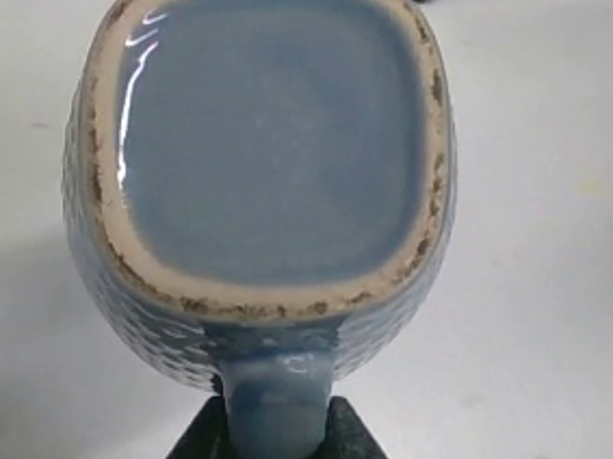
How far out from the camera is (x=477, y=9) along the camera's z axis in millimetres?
365

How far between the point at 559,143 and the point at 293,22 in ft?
0.901

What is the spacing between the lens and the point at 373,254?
0.098m

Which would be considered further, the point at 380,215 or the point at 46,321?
the point at 46,321

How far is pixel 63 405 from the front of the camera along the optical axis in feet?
0.850

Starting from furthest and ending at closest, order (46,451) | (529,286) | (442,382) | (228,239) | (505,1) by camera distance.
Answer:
1. (505,1)
2. (529,286)
3. (442,382)
4. (46,451)
5. (228,239)

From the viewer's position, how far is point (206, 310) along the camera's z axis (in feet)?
0.317

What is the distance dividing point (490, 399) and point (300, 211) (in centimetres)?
22.6

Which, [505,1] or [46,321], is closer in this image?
[46,321]

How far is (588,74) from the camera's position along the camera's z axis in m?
0.372

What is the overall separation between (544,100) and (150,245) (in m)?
0.292

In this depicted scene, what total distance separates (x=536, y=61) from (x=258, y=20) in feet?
0.941

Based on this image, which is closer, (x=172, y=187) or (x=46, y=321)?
(x=172, y=187)

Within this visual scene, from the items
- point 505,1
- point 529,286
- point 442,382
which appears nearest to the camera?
point 442,382

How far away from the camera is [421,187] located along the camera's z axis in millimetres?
99

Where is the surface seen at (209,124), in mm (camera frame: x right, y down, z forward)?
(-11, -12, 99)

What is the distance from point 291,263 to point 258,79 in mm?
22

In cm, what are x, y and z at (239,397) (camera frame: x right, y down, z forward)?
(-0.9, 2.2, 11.2)

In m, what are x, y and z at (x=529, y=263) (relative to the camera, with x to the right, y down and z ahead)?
(0.086, 0.013, 0.330)

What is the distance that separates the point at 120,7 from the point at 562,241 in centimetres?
26.9

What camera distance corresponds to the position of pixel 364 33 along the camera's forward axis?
101mm

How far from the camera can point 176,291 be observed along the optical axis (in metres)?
0.097

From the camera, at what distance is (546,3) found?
0.378 m
